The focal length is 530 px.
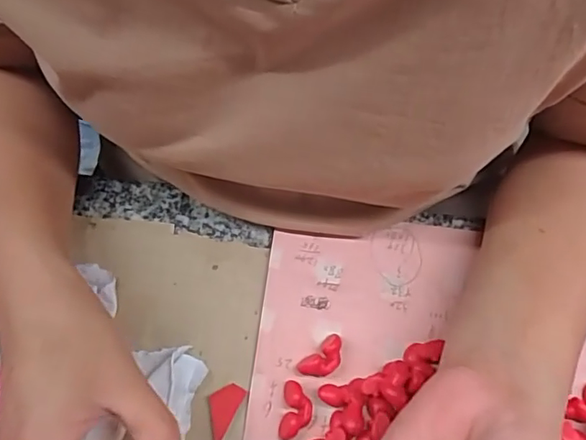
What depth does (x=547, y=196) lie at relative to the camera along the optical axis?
30.9cm

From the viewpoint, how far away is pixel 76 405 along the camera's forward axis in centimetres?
22.9

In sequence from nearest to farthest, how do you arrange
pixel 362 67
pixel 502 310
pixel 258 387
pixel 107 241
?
pixel 362 67
pixel 502 310
pixel 258 387
pixel 107 241

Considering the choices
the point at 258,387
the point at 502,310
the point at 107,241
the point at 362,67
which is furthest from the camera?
the point at 107,241

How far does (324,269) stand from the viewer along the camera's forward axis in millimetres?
352

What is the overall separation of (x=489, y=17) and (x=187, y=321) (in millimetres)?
242

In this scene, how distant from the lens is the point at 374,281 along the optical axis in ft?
1.147

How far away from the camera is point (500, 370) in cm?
24.7

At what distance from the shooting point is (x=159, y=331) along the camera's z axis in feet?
1.095

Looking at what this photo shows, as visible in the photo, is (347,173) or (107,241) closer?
(347,173)

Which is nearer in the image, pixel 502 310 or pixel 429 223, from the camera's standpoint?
pixel 502 310

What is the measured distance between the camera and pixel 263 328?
0.334 m

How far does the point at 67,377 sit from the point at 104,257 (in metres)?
0.126

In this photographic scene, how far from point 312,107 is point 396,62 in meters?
0.046

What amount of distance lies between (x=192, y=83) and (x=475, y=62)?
0.431ft

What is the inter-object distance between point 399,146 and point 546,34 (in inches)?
3.13

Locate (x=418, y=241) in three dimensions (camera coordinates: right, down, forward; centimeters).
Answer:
(8.5, 1.5, 36.2)

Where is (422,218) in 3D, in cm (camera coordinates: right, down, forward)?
(9.0, -0.2, 37.1)

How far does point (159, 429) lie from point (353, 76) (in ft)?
0.616

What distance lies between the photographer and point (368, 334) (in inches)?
13.28

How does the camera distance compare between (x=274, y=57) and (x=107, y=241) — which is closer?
(x=274, y=57)

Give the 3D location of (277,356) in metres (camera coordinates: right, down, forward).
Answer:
(-0.010, 0.084, 0.329)

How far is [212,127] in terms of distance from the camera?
0.276 metres
